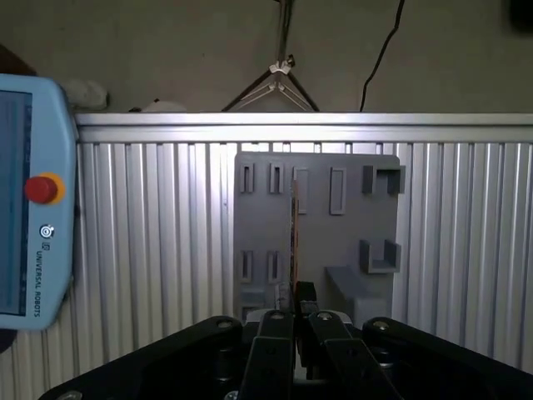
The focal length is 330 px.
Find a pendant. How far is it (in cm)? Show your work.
Location: (33, 217)
Endpoints: (38, 77), (38, 329)
Size in pixels = 329 - 77 = 252 px
Physical size ≈ 29.0 cm
Distance = focal length * physical size / size in pixels = 330 * 29.0 / 252 = 38.0 cm
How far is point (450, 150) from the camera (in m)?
0.42
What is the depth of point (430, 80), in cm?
116.6
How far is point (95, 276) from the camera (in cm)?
42.1
